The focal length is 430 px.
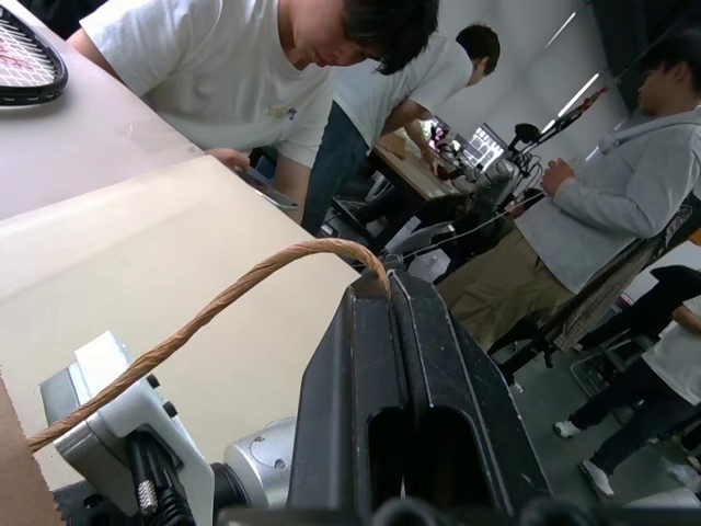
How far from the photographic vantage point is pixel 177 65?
2.308 feet

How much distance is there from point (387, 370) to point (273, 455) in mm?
191

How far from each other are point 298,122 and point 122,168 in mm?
508

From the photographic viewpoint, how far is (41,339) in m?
0.266

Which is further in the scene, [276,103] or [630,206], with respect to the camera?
[630,206]

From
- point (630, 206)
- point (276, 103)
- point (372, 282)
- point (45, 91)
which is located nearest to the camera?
point (372, 282)

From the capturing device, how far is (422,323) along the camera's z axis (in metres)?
0.073

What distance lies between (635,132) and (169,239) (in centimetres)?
126.6

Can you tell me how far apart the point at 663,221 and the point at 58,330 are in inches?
50.88

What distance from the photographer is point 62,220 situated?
0.349 m

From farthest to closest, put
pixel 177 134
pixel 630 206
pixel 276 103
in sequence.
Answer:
pixel 630 206, pixel 276 103, pixel 177 134

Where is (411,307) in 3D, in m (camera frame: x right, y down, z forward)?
(0.010, 0.007, 0.077)

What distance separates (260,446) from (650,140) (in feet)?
4.160

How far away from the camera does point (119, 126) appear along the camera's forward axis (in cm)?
52.0

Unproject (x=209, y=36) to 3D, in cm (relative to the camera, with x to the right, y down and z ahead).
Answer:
(-22.8, -37.1, 69.0)

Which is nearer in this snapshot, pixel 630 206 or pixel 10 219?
pixel 10 219

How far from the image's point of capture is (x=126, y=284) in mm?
346

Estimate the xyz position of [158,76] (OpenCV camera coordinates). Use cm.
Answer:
(-31.0, -30.7, 68.9)

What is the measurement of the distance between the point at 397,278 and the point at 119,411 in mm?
109

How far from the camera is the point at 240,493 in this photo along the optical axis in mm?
215

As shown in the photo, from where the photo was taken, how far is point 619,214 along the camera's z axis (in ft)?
3.742

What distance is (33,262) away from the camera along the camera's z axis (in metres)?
0.303

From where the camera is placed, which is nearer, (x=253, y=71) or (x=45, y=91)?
(x=45, y=91)
